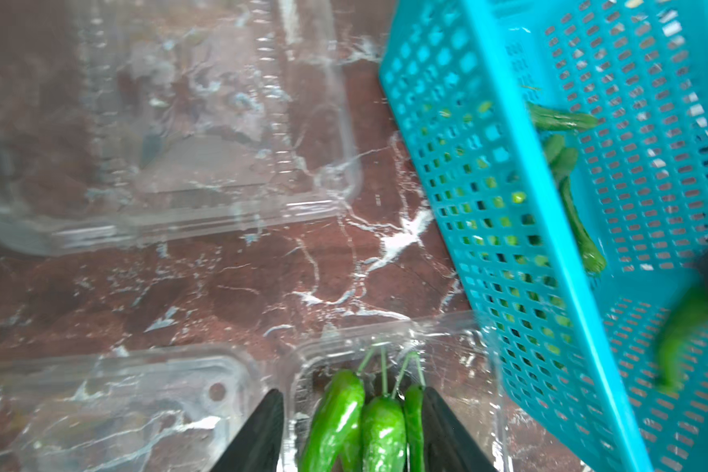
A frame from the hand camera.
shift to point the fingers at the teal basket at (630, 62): Right: 249 millimetres / up: 113 millimetres
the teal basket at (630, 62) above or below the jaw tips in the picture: Above
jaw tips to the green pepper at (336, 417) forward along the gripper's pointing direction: 35 millimetres
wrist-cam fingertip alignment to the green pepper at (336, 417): Left: 8 millimetres / down: 64 millimetres
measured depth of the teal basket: 243 millimetres
